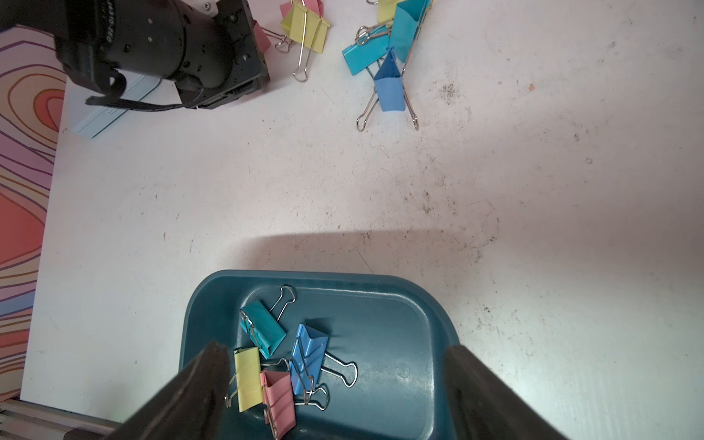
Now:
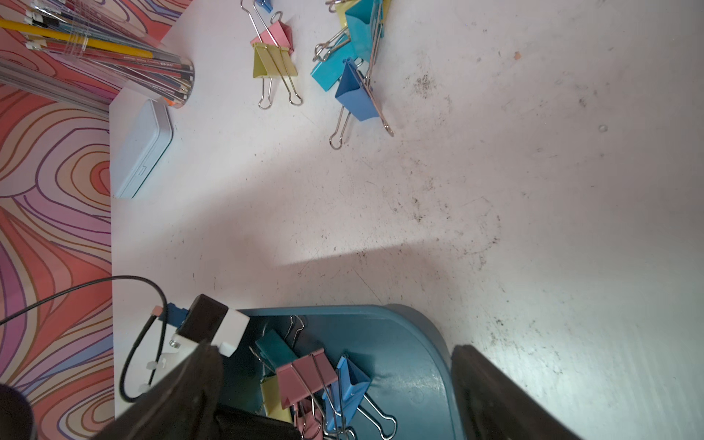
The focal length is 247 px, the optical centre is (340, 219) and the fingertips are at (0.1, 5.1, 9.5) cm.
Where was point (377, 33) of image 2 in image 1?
[416, 34]
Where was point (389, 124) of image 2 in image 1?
[417, 118]
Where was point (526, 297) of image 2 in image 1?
[512, 290]
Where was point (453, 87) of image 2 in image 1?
[474, 101]
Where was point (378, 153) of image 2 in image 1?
[396, 144]
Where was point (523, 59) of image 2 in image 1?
[536, 91]
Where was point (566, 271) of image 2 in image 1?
[547, 272]
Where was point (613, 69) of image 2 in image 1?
[602, 116]
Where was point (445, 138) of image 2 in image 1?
[461, 142]
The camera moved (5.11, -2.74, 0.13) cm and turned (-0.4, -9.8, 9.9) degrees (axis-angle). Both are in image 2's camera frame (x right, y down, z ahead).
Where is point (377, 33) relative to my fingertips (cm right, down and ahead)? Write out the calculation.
In image 1: (416, 34)
Lens distortion: small
Without the rotation = (416, 34) rotated by (0.4, 9.8, -9.9) degrees = (429, 5)
Disparity in x = 429 − 377 = 52 px
Pixels from centre = 429 − 340 = 89 px
Depth = (focal length × move right − pixels from centre × move ahead) ÷ disparity = (247 × 5.11 − 89 × 0.13) ÷ 52 = (1262.17 − 11.57) ÷ 52 = 1250.6 ÷ 52 = 24.0 cm
Right of the camera ≈ 3.6 cm
Down from the camera ≈ -16.9 cm
From the fingertips = (right, down, depth) − fingertips = (3.6, -16.9, 24.0) − (0.1, 5.1, 9.5) = (3.5, -22.0, 14.5) cm
If I closed now, would that point be between the fingertips? no
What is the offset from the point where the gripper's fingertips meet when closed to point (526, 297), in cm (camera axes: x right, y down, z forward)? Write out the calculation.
In image 1: (512, 290)
Lens distortion: small
Without the rotation = (512, 290) rotated by (0.4, 9.8, -9.9) degrees = (595, 260)
Disparity in x = 595 − 526 = 69 px
Pixels from centre = 595 − 340 = 255 px
Depth = (focal length × move right − pixels from centre × move ahead) ÷ disparity = (247 × 5.11 − 255 × 0.13) ÷ 69 = (1262.17 − 33.15) ÷ 69 = 1229.02 ÷ 69 = 17.8 cm
Right of the camera ≈ 13.4 cm
Down from the camera ≈ 5.3 cm
From the fingertips = (right, down, depth) − fingertips = (13.4, 5.3, 17.8) − (0.1, 5.1, 9.5) = (13.3, 0.2, 8.3) cm
If I closed now, would that point be between the fingertips? no
